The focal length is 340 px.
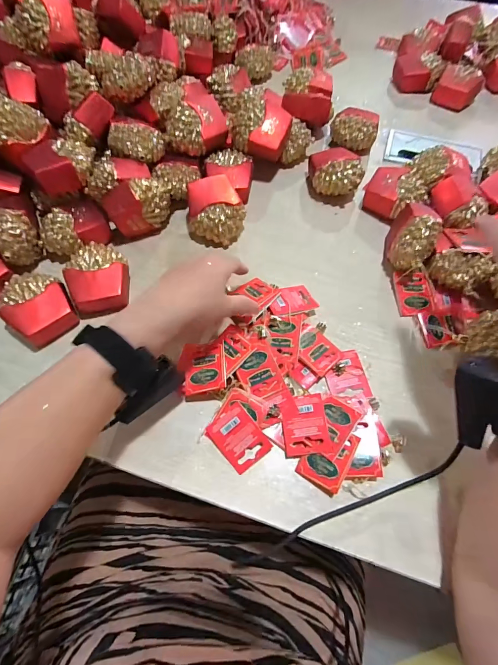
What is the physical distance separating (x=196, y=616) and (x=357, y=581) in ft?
0.779

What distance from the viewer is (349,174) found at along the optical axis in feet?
1.564

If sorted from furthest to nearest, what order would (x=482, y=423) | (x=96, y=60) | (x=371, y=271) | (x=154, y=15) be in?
(x=154, y=15)
(x=96, y=60)
(x=371, y=271)
(x=482, y=423)

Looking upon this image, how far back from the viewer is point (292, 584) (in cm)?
44.6

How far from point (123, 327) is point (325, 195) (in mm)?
376

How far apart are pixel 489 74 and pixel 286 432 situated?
29.55 inches

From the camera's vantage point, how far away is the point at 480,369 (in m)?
0.259

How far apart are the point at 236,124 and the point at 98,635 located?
0.635m

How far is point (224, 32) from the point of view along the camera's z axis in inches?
23.73

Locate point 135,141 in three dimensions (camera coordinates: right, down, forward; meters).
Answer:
(-0.150, -0.253, 0.452)

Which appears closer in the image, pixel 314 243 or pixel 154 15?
pixel 314 243

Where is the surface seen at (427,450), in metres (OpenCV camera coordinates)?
(0.186, 0.123, 0.355)

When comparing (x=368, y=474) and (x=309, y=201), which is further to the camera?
(x=309, y=201)

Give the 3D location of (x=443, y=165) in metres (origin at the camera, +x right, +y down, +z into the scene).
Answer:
(0.277, -0.238, 0.487)

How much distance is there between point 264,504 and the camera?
1.105ft

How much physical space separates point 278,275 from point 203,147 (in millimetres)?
215

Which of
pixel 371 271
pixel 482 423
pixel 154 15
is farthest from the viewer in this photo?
pixel 154 15

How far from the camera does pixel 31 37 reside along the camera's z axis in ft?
1.656

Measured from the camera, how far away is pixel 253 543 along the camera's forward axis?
0.466 metres

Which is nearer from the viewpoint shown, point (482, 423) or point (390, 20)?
point (482, 423)

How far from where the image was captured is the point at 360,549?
12.55 inches

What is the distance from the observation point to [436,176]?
0.486 m

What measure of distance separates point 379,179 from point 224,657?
0.551 metres
